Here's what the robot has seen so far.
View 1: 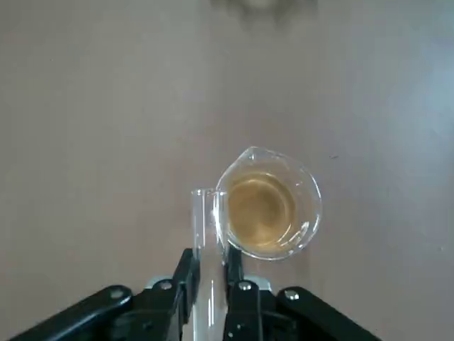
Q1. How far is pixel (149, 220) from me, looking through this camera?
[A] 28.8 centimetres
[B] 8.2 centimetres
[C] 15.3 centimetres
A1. A

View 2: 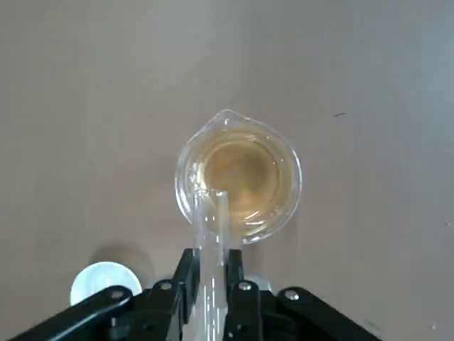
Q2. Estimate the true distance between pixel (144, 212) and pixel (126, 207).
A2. 1.9 centimetres

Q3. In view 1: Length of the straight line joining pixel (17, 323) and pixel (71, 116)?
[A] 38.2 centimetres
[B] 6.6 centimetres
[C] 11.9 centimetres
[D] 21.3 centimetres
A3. D

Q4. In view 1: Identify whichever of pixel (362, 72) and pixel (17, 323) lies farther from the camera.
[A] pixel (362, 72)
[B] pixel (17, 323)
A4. A

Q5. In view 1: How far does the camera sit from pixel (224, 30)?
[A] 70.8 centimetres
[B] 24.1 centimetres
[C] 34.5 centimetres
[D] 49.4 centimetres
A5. C

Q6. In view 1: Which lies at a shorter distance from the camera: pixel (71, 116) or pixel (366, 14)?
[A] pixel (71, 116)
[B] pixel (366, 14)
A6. A

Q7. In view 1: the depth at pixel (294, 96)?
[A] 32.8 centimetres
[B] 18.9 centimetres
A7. A

